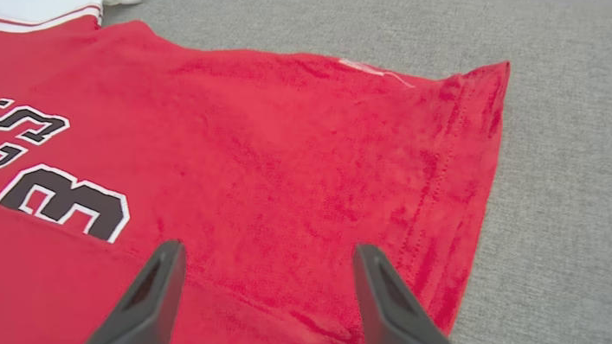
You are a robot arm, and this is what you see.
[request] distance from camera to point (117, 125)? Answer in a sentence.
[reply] The camera sees point (117, 125) at a depth of 241 mm.
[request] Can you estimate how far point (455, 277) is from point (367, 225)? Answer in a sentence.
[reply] Going straight from point (367, 225) to point (455, 277) covers 41 mm.
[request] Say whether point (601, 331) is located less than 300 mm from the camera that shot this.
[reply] yes
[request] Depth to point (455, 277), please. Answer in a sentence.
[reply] Seen from the camera, point (455, 277) lies at a depth of 173 mm.
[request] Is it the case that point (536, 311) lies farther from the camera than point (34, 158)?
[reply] no
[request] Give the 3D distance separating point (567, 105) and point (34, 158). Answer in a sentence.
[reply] Taking depth into account, point (567, 105) and point (34, 158) are 291 mm apart.
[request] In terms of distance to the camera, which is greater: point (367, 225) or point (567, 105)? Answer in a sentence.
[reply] When point (367, 225) and point (567, 105) are compared by camera distance, the farther is point (567, 105).
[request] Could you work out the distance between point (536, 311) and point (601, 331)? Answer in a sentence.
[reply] The actual distance between point (536, 311) and point (601, 331) is close to 22 mm.
